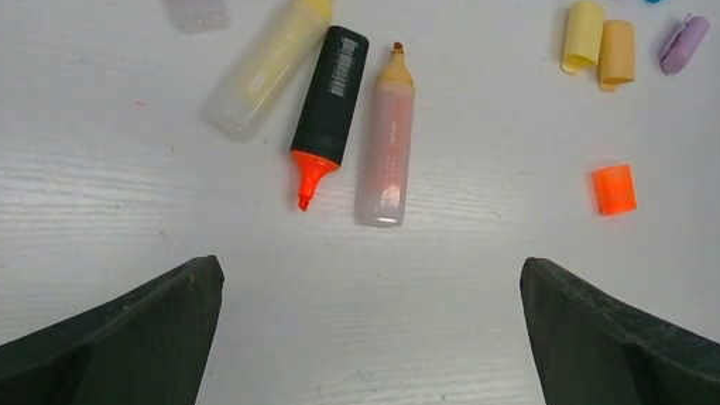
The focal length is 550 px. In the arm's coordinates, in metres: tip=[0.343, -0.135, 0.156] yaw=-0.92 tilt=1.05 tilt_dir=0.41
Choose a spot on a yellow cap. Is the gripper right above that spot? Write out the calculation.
Yellow cap: at (588, 16)
Going straight down, the gripper lands at: (272, 270)
Offset right in the image: about 0.194 m
Offset up in the image: about 0.160 m
Image right, in the arm's axes = (cos(yaw), sin(yaw)) = (cos(-0.92), sin(-0.92)) = (0.606, -0.796)
Image up, in the arm's axes = (-sin(yaw), cos(yaw)) = (0.796, 0.606)
Move = offset right * image right + offset up * image up = 0.194 * (0.606, -0.796) + 0.160 * (0.796, 0.606) = (0.245, -0.057) m
Goal = tip + move = (0.343, -0.135) + (0.245, -0.057) = (0.588, -0.192) m
Length of the move = sqrt(0.245^2 + (-0.057)^2) = 0.252 m
Lined up (within 0.02 m)? 0.252 >= 0.02, so no
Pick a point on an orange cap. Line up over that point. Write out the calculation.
Orange cap: at (616, 192)
Going straight down, the gripper lands at: (272, 270)
Offset right in the image: about 0.220 m
Offset up in the image: about 0.049 m
Image right, in the arm's axes = (cos(yaw), sin(yaw)) = (cos(-0.92), sin(-0.92)) = (0.606, -0.796)
Image up, in the arm's axes = (-sin(yaw), cos(yaw)) = (0.796, 0.606)
Move = offset right * image right + offset up * image up = 0.220 * (0.606, -0.796) + 0.049 * (0.796, 0.606) = (0.172, -0.145) m
Goal = tip + move = (0.343, -0.135) + (0.172, -0.145) = (0.515, -0.280) m
Length of the move = sqrt(0.172^2 + (-0.145)^2) = 0.225 m
Lined up already (within 0.02 m)? 0.225 >= 0.02, so no
